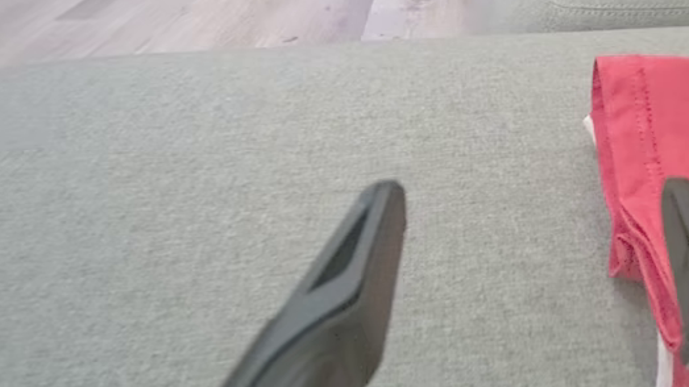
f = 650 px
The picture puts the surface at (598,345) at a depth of 7.3 inches.
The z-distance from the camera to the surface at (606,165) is 8.3 inches.
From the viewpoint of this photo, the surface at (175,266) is 9.8 inches away.
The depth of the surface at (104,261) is 10.2 inches.
